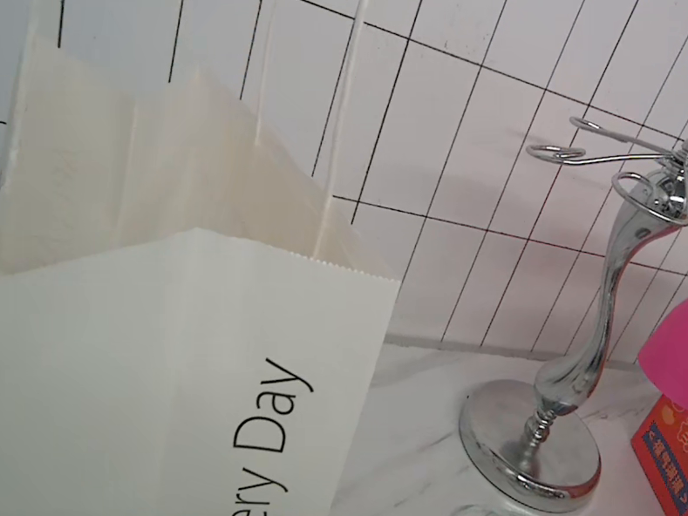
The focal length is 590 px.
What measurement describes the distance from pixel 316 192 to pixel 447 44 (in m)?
0.336

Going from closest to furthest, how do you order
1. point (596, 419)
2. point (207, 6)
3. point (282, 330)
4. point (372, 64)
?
1. point (282, 330)
2. point (207, 6)
3. point (372, 64)
4. point (596, 419)

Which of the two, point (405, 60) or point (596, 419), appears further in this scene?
point (596, 419)

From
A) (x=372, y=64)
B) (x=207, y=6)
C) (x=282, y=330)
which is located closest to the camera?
(x=282, y=330)

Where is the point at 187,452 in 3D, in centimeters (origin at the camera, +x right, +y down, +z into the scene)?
(-5.1, 6.3, 21.5)

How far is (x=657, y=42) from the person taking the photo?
1.822ft

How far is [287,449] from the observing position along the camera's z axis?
235mm

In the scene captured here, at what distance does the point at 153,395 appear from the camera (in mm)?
196

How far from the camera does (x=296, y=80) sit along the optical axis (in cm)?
52.9

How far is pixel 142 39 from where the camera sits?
0.494 m

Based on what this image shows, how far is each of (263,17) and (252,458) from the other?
0.371 meters

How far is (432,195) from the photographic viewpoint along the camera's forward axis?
0.606m

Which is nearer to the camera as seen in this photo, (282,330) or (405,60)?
(282,330)

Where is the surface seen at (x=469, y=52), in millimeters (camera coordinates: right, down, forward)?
(120, -180, 535)

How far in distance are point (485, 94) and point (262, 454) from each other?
0.428m

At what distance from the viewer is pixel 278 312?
201 millimetres

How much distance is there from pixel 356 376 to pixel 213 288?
6.9 centimetres

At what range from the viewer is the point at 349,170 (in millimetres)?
578

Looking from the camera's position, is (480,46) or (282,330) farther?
(480,46)

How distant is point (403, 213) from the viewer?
2.006 ft

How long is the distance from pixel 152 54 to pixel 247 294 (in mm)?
369

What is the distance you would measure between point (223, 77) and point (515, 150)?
0.953 feet

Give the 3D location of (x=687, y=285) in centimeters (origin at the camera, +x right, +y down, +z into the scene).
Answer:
(46.7, 3.5, 73.1)
